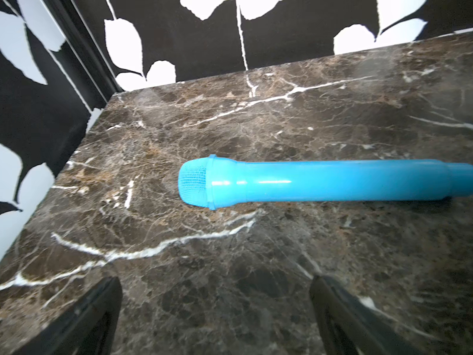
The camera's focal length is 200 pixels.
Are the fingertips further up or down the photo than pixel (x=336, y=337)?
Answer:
up
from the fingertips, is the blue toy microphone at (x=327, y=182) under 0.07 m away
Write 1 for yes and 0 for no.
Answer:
0
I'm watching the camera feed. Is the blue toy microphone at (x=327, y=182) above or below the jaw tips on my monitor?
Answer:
above
